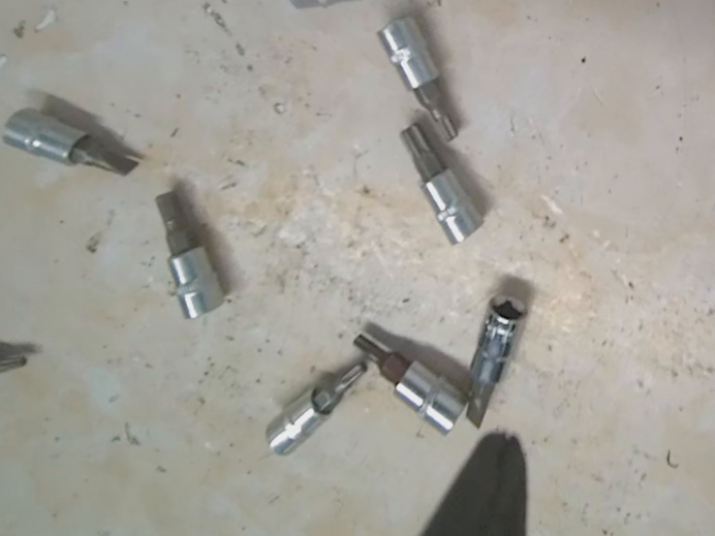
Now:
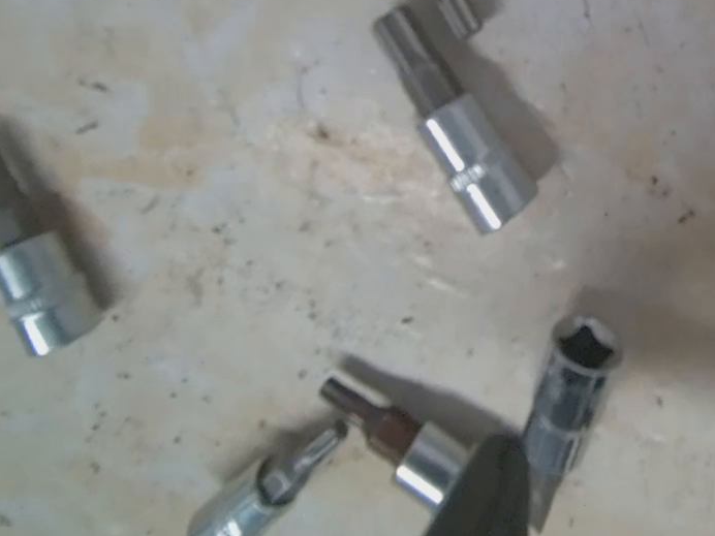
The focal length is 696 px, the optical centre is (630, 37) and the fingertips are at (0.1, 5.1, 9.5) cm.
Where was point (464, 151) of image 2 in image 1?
[445, 199]
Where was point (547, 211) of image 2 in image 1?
[487, 234]
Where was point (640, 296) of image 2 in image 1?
[539, 283]
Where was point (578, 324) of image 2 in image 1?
[503, 300]
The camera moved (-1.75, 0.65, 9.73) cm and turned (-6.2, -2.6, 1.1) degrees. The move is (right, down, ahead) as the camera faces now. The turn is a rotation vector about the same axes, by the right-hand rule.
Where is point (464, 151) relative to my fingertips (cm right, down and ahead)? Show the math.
Match in image 1: (445, 199)
Lens distortion: small, but non-square pixels can throw off triangulation
Depth by eye ≈ 10.1 cm
Right of the camera ≈ -2.4 cm
Down from the camera ≈ 1.5 cm
From the fingertips = (right, down, depth) − fingertips = (-2.4, 1.5, 10.1) − (0.1, 5.1, 9.5) = (-2.5, -3.6, 0.6) cm
Between the fingers? no
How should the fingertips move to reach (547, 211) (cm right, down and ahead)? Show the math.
Match in image 1: (487, 234)
Lens distortion: small, but non-square pixels can throw off triangulation
Depth by eye ≈ 10.9 cm
Right of the camera ≈ -1.3 cm
Down from the camera ≈ 2.5 cm
From the fingertips = (right, down, depth) − fingertips = (-1.3, 2.5, 10.9) − (0.1, 5.1, 9.5) = (-1.4, -2.6, 1.4) cm
Between the fingers? no
